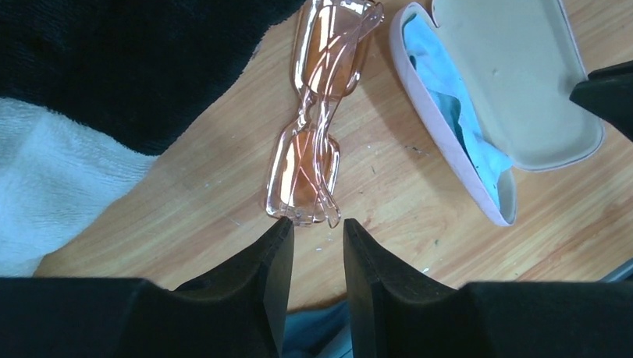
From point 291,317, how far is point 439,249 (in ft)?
0.427

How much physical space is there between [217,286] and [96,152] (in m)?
0.082

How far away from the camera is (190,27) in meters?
0.106

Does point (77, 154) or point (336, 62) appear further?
point (336, 62)

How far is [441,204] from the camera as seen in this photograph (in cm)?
26.3

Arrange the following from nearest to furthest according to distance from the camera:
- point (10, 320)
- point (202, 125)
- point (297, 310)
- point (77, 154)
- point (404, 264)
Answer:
point (10, 320), point (404, 264), point (77, 154), point (202, 125), point (297, 310)

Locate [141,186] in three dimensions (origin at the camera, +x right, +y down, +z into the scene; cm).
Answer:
(-10.7, 0.4, 20.5)

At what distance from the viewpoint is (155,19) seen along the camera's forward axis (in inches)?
4.01

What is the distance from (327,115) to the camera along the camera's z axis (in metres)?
0.220

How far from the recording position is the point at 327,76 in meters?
0.212

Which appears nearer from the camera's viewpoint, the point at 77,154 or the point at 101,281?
the point at 101,281

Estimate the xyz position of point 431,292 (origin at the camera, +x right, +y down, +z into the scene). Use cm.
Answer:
(2.4, 2.4, 7.1)

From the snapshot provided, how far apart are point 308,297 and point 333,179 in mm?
95

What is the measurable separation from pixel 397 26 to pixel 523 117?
120mm

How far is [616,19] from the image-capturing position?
0.827 ft

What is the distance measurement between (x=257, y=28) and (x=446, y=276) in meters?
0.254

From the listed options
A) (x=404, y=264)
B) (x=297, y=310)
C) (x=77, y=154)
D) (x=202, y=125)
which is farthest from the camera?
(x=297, y=310)

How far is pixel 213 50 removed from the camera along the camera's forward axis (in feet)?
0.368

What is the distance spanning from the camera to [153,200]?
20.9cm

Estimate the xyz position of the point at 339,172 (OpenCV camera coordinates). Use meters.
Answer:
(0.016, -0.004, 0.234)

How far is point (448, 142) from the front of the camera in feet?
0.651

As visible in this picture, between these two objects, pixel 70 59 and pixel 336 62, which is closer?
pixel 70 59
